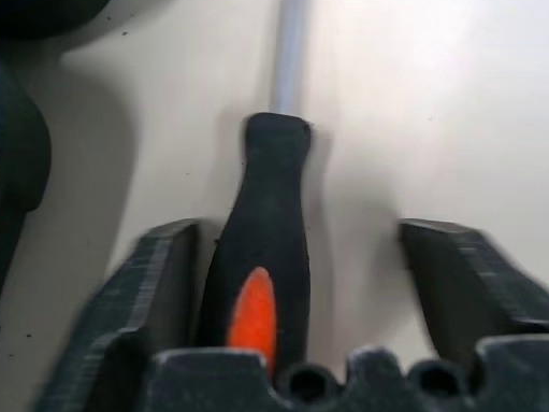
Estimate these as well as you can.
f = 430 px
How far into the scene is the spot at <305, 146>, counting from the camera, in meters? 0.114
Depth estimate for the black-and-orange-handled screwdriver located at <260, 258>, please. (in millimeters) 100
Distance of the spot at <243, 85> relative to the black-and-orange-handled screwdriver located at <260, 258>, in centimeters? 5.4
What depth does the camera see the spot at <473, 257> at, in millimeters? 73
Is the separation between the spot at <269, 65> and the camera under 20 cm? yes
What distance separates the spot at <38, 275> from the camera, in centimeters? 9.9
